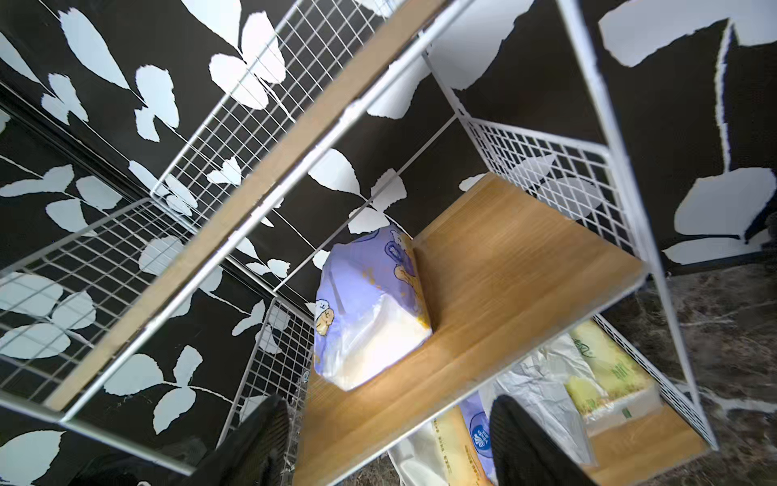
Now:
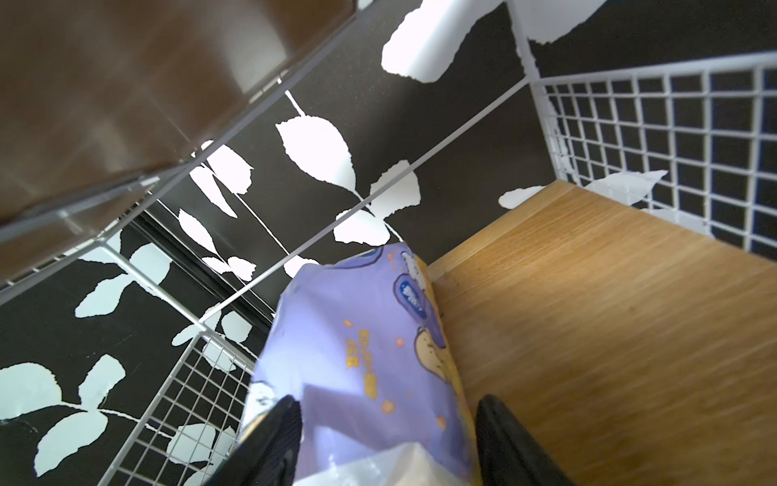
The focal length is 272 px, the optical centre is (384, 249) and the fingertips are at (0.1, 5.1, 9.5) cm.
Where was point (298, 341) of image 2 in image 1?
[339, 274]
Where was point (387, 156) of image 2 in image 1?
[379, 167]
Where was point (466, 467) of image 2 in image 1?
[415, 312]
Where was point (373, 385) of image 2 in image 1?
[373, 281]
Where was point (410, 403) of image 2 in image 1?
[388, 286]
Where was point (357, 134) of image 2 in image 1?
[357, 155]
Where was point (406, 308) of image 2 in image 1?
[391, 257]
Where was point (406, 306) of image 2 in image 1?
[391, 256]
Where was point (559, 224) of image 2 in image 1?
[482, 202]
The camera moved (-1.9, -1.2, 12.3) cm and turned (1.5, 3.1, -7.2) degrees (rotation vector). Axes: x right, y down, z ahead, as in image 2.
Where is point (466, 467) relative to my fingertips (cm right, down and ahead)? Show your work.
In image 1: (415, 312)
Lens distortion: small
Without the rotation = (415, 312) rotated by (-1.5, -3.1, 7.2) degrees = (392, 322)
Parallax in y = 322 - 467 = -145 px
Pixels from centre = 322 - 249 = 73 px
Depth = (focal length * move down - pixels from centre * move ahead) / parallax = (272 * (-1.2) - 73 * 12.3) / (-145) = (-326.4 - 897.9) / (-145) = -1224.3 / (-145) = 8.4 cm
Right of the camera: about 2.5 cm
Down from the camera: about 6.3 cm
From the fingertips = (right, down, depth) - fingertips = (2.5, 6.3, 8.4) - (0.1, 5.1, 9.5) = (2.4, 1.2, -1.1) cm
Between the fingers? maybe
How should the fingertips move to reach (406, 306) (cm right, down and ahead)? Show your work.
In image 1: (391, 256)
Lens distortion: small, but non-square pixels can throw off triangulation
Depth: about 13.3 cm
Right of the camera: about 1.1 cm
Down from the camera: about 2.6 cm
From the fingertips = (right, down, depth) - fingertips = (1.1, 2.6, 13.3) - (0.1, 5.1, 9.5) = (1.0, -2.5, 3.8) cm
Between the fingers? no
